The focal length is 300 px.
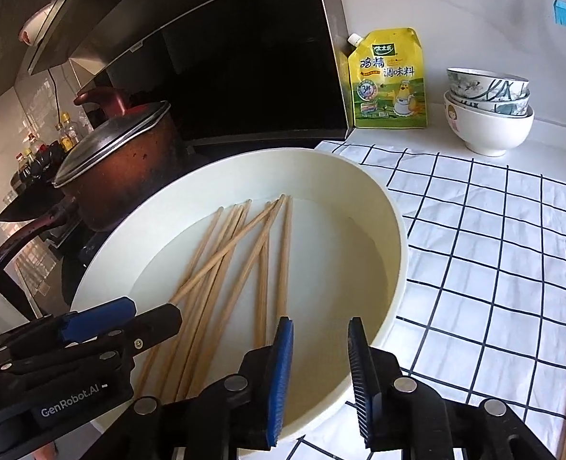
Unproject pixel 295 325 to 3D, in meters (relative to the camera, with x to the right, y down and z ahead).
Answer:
(0.009, 0.070, 0.208)

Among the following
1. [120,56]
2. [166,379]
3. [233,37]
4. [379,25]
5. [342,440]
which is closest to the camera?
[342,440]

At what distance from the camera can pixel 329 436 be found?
6.28 inches

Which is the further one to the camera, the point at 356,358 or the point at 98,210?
the point at 98,210

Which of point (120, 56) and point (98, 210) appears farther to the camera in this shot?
point (120, 56)

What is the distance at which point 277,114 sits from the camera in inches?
20.11

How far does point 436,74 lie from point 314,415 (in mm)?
497

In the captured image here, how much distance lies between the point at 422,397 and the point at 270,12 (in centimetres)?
50.4

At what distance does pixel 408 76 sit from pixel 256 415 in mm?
495

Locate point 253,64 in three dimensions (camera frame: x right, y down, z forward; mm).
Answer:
(-60, -289, 458)

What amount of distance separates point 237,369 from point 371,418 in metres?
0.15

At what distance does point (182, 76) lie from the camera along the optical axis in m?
0.54

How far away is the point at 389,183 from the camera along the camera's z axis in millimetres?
336

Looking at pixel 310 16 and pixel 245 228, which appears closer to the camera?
pixel 245 228

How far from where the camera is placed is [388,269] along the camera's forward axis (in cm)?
20.6

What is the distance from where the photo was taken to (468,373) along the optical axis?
0.16m

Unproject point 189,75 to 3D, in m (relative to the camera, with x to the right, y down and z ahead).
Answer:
(-0.201, -0.323, 0.534)

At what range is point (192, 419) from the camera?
60 mm

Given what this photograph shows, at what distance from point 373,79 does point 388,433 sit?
49.6 centimetres

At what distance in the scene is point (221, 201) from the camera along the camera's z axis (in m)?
0.34

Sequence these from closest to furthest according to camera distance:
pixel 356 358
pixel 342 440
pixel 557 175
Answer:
1. pixel 356 358
2. pixel 342 440
3. pixel 557 175

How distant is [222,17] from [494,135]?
0.47 m

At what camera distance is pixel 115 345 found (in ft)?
0.36
